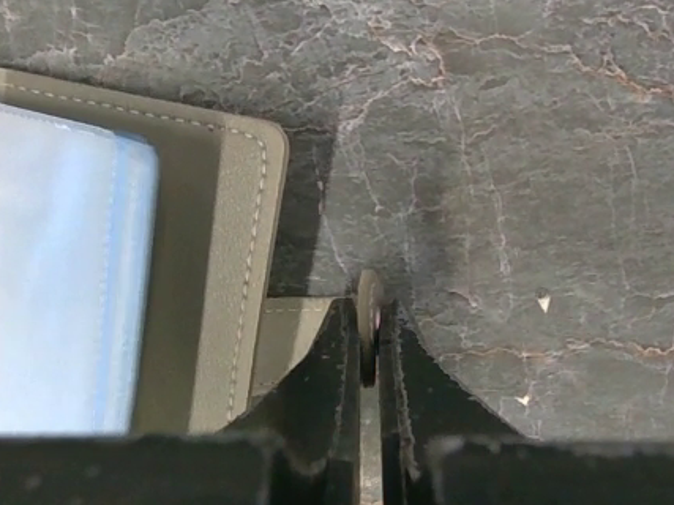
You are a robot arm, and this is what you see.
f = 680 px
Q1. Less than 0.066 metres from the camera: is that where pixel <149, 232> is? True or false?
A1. false

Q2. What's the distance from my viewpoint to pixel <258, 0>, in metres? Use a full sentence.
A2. The depth at pixel <258, 0> is 0.142 metres.

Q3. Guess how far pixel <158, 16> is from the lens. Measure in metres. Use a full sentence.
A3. The range from the camera to pixel <158, 16> is 0.143 metres.

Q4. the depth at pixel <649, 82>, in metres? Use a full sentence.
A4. The z-distance from the camera to pixel <649, 82> is 0.144 metres.

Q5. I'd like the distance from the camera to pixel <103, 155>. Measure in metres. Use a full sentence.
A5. From the viewpoint of this photo, pixel <103, 155> is 0.140 metres away.

